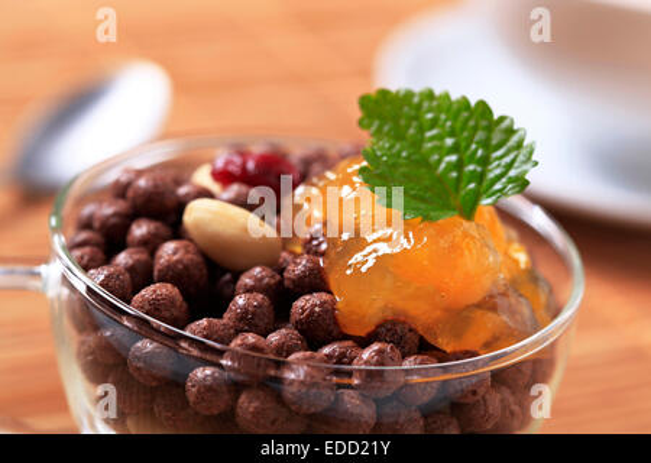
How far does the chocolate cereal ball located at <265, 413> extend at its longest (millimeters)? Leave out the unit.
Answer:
11
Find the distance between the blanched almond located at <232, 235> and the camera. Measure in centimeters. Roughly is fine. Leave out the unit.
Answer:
25
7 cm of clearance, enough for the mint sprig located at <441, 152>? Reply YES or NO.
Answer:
YES.
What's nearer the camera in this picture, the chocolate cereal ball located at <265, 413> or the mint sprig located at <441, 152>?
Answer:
chocolate cereal ball
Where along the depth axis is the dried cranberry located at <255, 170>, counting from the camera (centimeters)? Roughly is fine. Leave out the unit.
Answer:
28
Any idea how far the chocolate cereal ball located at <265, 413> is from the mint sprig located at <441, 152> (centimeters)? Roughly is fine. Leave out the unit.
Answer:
6
